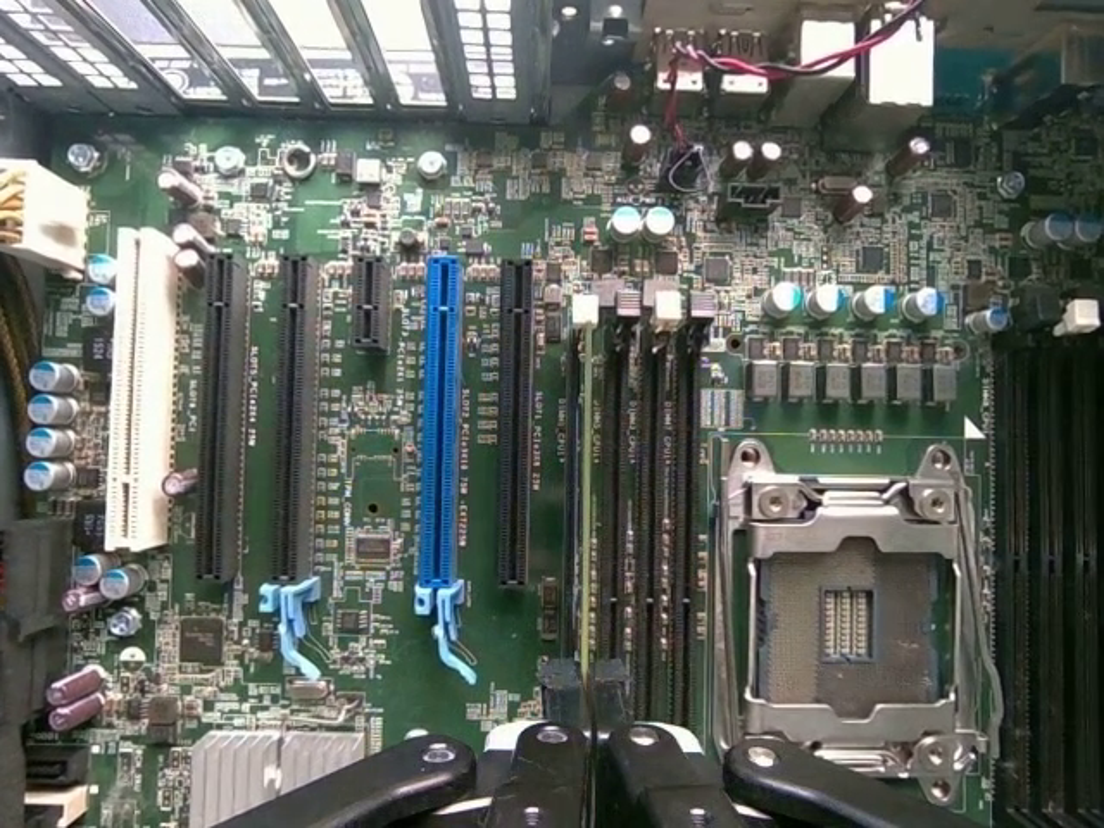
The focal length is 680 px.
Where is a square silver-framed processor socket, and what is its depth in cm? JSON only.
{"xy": [847, 606], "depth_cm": 19.2}
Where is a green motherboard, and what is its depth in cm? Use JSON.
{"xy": [378, 466], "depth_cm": 19.3}
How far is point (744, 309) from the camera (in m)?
0.20
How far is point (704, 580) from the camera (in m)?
0.19
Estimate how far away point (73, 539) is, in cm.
18.7
